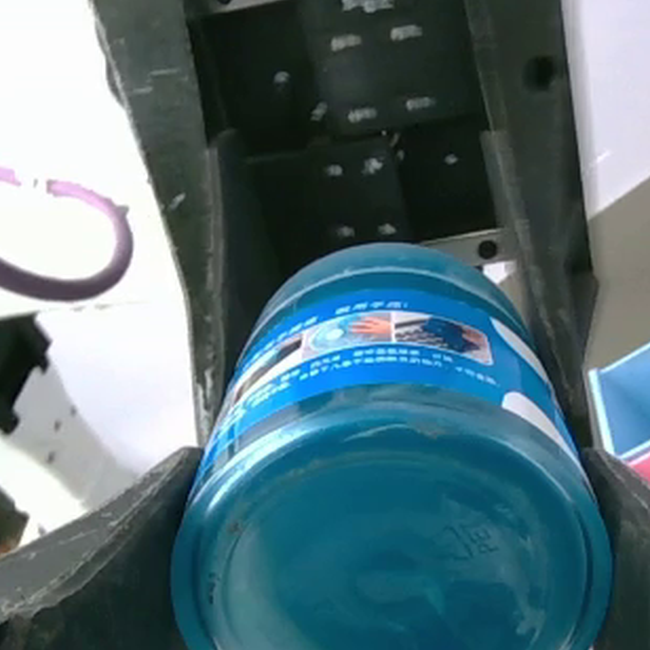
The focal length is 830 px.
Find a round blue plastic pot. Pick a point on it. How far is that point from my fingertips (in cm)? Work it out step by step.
Where the fingertips would meet: pixel (399, 469), depth ≈ 14.9 cm
Round blue plastic pot: pixel (393, 566), depth ≈ 11.6 cm
Forward = object depth - fingertip depth = 11.6 - 14.9 = -3.3 cm
Right of the fingertips ≈ 0.0 cm
Down from the fingertips ≈ 0.9 cm
Straight-line distance = √(forward² + right² + down²) = √((-3.3)² + 0.0² + 0.9²) = 3.4 cm
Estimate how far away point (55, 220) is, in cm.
36.4
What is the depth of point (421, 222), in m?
0.23
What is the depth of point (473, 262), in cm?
23.0
